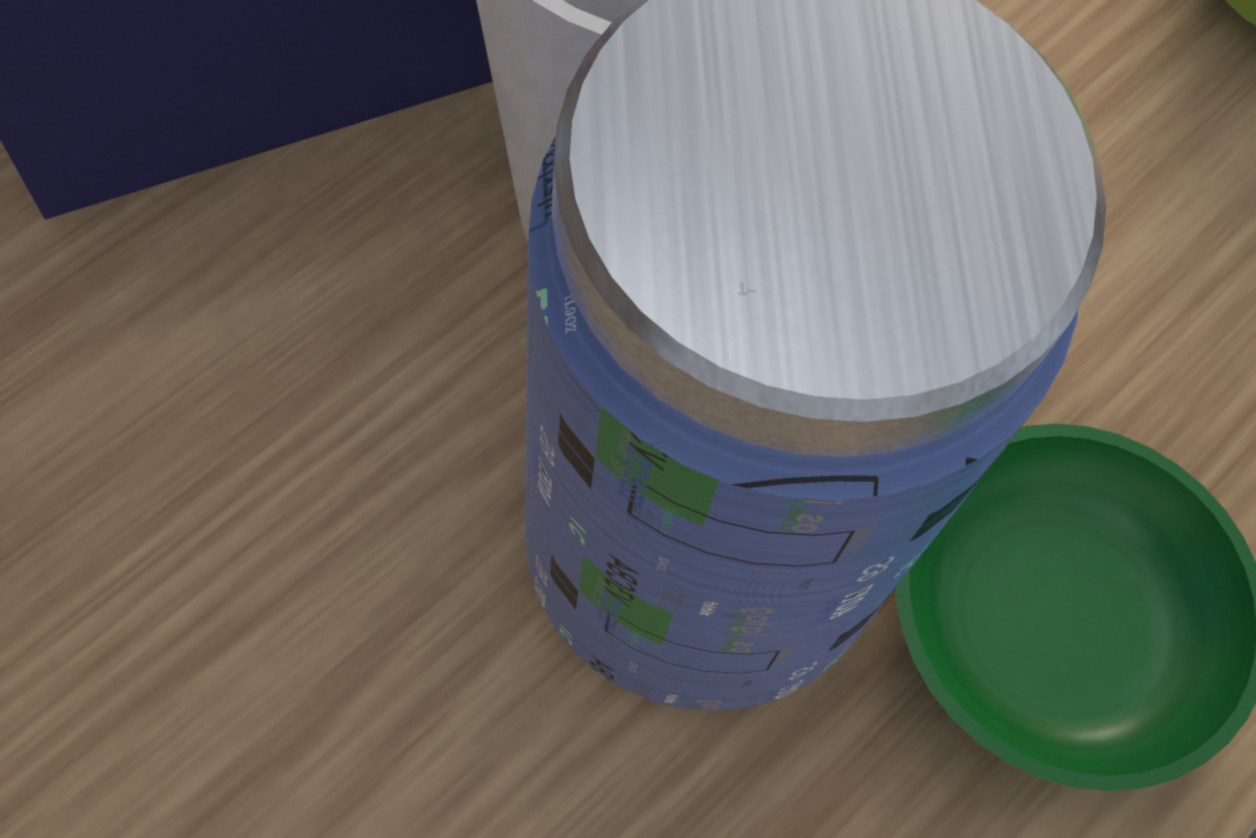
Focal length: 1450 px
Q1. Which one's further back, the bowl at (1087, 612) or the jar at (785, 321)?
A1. I'd go with the bowl.

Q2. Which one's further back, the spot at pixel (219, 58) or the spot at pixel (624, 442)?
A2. I'd go with the spot at pixel (219, 58).

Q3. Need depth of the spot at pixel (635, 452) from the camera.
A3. It's roughly 195 mm from the lens.

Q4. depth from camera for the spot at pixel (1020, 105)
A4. The spot at pixel (1020, 105) sits about 192 mm away.

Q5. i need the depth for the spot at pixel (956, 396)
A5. Around 175 mm.

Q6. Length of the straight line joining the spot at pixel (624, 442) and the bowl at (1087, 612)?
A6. About 162 mm.

